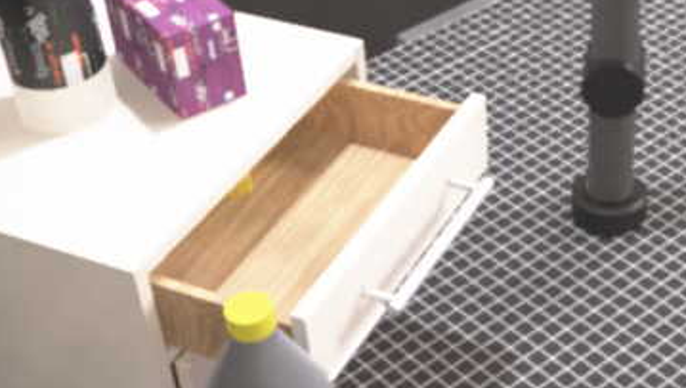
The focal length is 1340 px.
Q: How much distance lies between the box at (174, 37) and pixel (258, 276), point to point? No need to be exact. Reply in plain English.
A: Approximately 19 centimetres.
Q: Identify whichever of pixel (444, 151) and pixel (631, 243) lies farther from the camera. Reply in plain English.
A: It would be pixel (631, 243).
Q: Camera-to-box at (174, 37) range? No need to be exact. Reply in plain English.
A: The box at (174, 37) sits about 104 centimetres away.
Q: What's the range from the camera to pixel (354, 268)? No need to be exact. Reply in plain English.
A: Its depth is about 95 centimetres.
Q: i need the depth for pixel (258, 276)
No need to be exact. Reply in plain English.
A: Around 105 centimetres.
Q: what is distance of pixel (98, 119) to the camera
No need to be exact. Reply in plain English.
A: Estimated at 109 centimetres.
